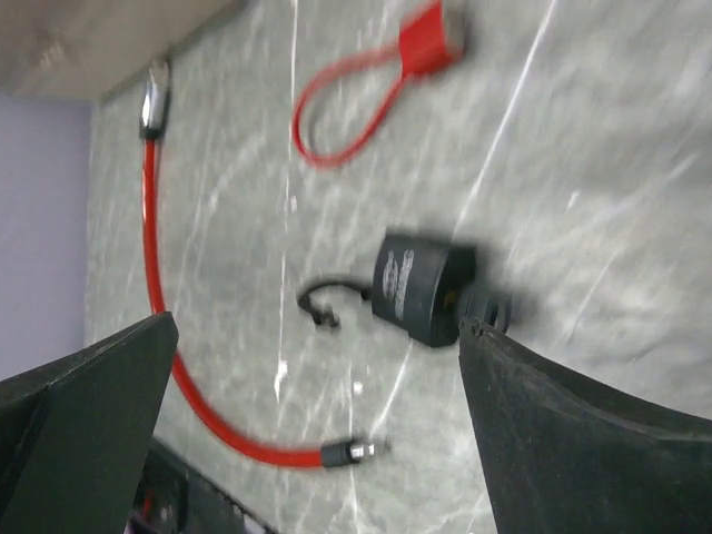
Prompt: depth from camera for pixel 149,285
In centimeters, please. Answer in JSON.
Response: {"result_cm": 52.7}

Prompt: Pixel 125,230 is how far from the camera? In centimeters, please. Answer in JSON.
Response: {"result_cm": 60.9}

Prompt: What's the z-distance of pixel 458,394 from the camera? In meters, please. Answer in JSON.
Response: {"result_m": 0.262}

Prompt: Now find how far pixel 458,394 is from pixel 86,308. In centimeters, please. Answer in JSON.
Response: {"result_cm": 65.2}

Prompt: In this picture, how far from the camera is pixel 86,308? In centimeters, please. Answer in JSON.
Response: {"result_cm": 71.6}

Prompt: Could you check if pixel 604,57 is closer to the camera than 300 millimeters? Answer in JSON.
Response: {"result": true}

